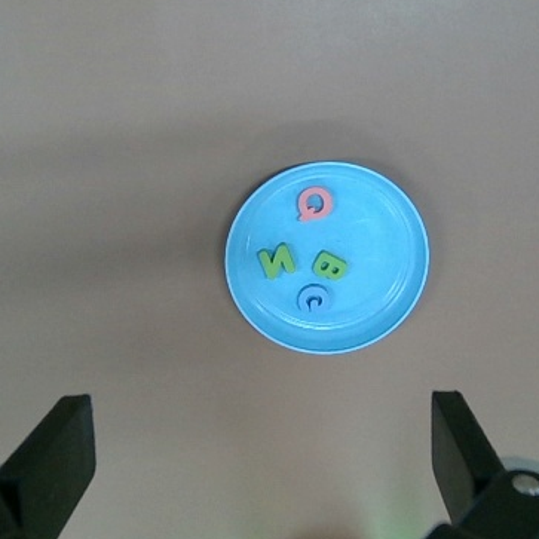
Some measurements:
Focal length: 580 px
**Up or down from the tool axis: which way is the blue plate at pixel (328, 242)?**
Down

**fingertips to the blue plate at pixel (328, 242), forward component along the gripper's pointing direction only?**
About 40.9 centimeters

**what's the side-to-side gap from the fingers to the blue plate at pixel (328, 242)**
Right by 4.3 centimeters

